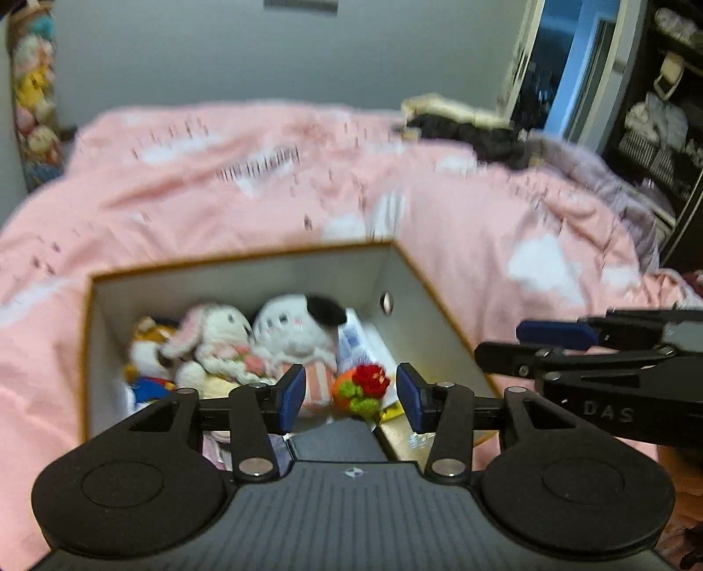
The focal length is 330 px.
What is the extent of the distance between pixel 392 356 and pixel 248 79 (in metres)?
1.480

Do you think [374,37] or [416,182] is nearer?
[416,182]

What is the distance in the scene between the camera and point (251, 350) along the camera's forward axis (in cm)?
24.5

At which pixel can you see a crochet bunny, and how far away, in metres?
(215, 334), 0.239 metres

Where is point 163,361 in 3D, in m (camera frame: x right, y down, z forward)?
(-0.141, 0.050, 0.211)

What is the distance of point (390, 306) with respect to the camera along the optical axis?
12.08 inches

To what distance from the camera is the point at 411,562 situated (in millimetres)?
37

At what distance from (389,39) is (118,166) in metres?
1.486

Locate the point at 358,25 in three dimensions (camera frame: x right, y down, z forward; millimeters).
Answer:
(29, -1306, 1188)

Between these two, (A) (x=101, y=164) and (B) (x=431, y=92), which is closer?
(A) (x=101, y=164)

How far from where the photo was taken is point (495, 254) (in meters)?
0.297

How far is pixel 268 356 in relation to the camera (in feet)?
0.804

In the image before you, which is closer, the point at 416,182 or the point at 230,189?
the point at 416,182

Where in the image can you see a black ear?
[327, 310]

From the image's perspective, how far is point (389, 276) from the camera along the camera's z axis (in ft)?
0.979

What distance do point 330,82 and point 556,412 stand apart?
170.7 centimetres

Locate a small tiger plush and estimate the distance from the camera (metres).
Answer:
(147,347), 0.210 metres

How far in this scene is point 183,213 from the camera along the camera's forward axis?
0.388 metres

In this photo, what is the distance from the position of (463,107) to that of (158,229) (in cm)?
92.9

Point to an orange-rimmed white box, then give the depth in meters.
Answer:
[246,281], 0.267 meters

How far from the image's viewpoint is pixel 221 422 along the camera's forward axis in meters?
0.087
